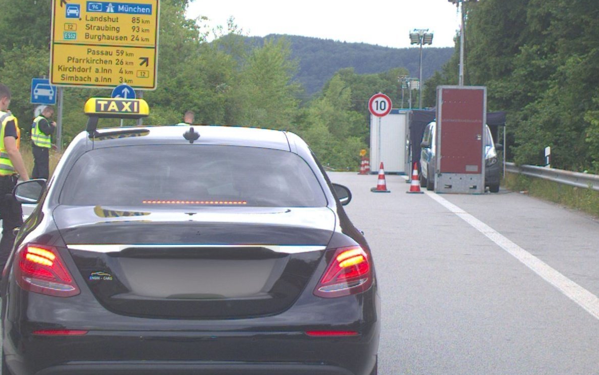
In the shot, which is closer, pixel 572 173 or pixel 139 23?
pixel 572 173

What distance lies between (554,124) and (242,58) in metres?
18.9

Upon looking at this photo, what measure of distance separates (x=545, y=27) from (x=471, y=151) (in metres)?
19.5

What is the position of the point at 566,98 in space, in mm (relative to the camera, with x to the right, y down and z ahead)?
(8854, -2925, 57465)

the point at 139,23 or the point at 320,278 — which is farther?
the point at 139,23

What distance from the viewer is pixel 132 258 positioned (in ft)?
25.5

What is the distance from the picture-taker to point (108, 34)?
53.8m

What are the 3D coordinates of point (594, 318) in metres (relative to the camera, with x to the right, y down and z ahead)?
(2.36, 1.04, 13.93)

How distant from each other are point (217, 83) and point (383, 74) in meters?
20.1

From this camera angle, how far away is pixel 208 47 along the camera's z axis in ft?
218

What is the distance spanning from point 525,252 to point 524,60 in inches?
1629

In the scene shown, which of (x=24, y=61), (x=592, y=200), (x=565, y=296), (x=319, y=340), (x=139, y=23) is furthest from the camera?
(x=24, y=61)

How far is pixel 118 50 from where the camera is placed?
53.8 meters

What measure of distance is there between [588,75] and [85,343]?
4802 centimetres

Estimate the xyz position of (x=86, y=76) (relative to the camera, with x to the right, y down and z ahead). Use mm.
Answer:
(-6602, -3423, 53713)

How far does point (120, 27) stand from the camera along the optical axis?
53777mm

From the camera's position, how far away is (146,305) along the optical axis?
24.8 feet

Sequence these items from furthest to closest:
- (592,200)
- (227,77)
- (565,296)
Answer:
(227,77) → (592,200) → (565,296)

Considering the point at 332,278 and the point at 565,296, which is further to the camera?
the point at 565,296

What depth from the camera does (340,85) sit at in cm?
4401

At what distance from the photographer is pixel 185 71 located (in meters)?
65.5

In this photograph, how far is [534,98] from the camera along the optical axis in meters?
60.3

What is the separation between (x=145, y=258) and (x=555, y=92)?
2056 inches
